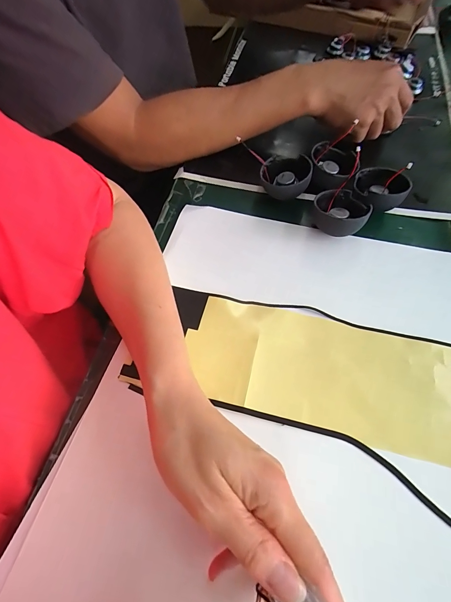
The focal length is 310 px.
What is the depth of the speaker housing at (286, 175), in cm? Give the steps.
Endpoints: (259, 176), (311, 176)
Real size ≈ 6.5 cm
Apparent size = 311 − 259 = 52 px
Depth = focal length × real size ÷ apparent size = 310 × 6.5 ÷ 52 = 38.8 cm
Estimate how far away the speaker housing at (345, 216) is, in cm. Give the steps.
Endpoints: (312, 212), (372, 212)
Real size ≈ 6.9 cm
Apparent size = 372 − 312 = 60 px
Depth = focal length × real size ÷ apparent size = 310 × 6.9 ÷ 60 = 35.6 cm
